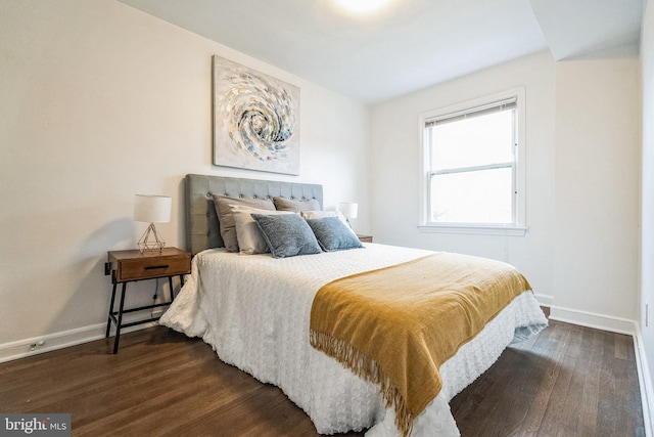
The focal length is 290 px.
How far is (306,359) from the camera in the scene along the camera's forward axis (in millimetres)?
1427

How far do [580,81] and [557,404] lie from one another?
265cm

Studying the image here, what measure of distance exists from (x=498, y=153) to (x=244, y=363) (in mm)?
3328

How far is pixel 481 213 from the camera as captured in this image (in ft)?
11.3

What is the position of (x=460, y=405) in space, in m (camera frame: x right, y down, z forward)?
(0.68, 0.95, 1.47)

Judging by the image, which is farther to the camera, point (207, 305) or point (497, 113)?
point (497, 113)

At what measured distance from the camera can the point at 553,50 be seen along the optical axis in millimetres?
2502

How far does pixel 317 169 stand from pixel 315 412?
2.89 metres

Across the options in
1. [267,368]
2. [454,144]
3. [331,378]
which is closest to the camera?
[331,378]

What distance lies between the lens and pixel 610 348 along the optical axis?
6.88 ft

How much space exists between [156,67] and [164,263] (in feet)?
5.53

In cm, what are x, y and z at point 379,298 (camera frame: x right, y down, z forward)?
(23, 35, 125)

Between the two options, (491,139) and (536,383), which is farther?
(491,139)

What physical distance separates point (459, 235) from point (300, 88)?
2.67 m

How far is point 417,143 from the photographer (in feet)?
12.9

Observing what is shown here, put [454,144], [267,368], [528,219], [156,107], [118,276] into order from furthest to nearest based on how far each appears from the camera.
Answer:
1. [454,144]
2. [528,219]
3. [156,107]
4. [118,276]
5. [267,368]

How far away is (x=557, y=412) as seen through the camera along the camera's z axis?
143cm

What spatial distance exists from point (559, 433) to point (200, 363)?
1966 millimetres

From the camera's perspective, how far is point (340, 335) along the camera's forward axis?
1230 millimetres

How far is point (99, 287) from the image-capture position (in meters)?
2.24

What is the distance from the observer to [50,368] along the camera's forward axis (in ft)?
5.93

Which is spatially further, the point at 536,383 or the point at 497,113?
the point at 497,113

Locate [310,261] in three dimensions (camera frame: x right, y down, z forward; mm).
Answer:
(-118, 299, 2008)
